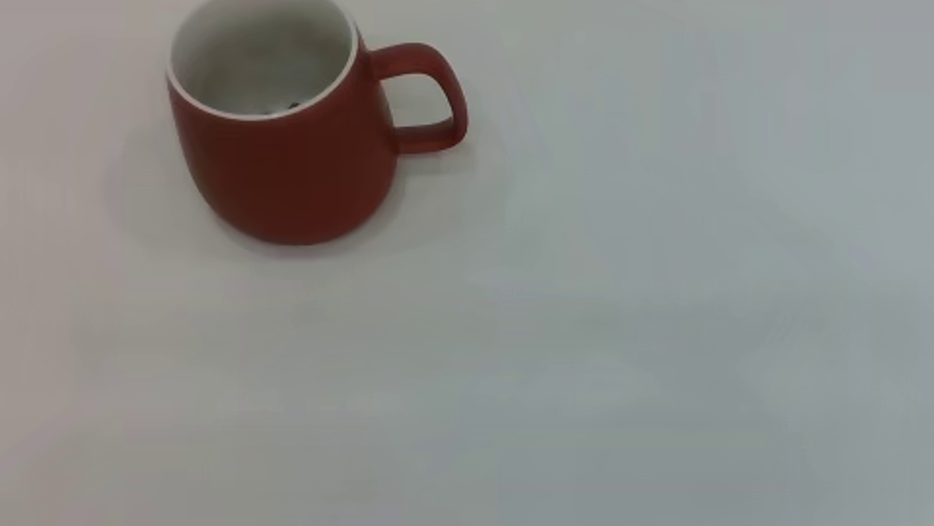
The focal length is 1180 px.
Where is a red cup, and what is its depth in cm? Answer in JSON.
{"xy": [279, 129], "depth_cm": 49.3}
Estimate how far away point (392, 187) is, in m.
0.58
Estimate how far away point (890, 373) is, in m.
0.54
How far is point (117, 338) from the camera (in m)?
0.54
